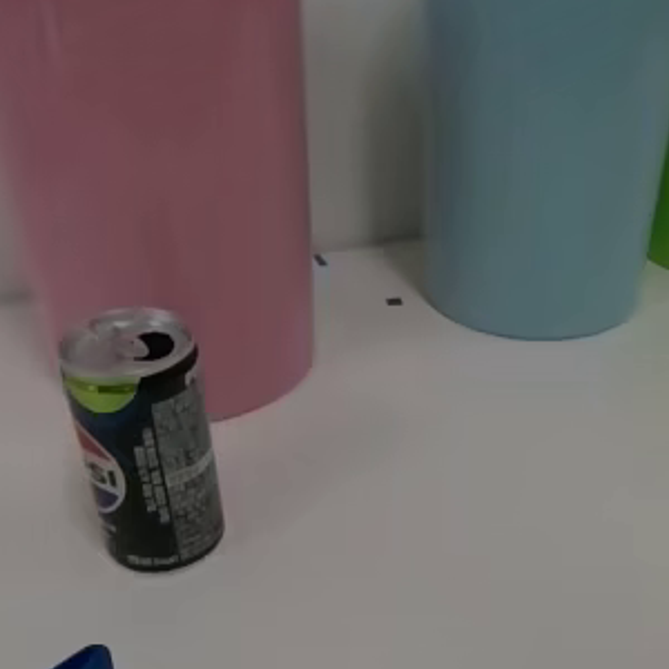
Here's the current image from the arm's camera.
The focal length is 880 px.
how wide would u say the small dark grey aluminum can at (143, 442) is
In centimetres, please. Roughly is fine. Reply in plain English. A gripper closing on the small dark grey aluminum can at (143, 442) needs an opening of about 5cm.
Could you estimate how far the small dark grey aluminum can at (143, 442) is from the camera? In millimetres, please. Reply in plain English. The range from the camera to the small dark grey aluminum can at (143, 442) is 340mm.
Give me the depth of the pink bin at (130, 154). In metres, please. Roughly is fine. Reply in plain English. In camera coordinates, the pink bin at (130, 154) has a depth of 0.39m.
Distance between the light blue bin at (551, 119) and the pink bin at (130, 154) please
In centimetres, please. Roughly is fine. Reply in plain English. The light blue bin at (551, 119) and the pink bin at (130, 154) are 22cm apart.
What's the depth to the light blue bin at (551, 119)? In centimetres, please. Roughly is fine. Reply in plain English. The light blue bin at (551, 119) is at a depth of 48cm.
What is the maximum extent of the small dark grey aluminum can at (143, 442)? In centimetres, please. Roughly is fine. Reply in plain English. The true length of the small dark grey aluminum can at (143, 442), not its pixel size, is 11cm.
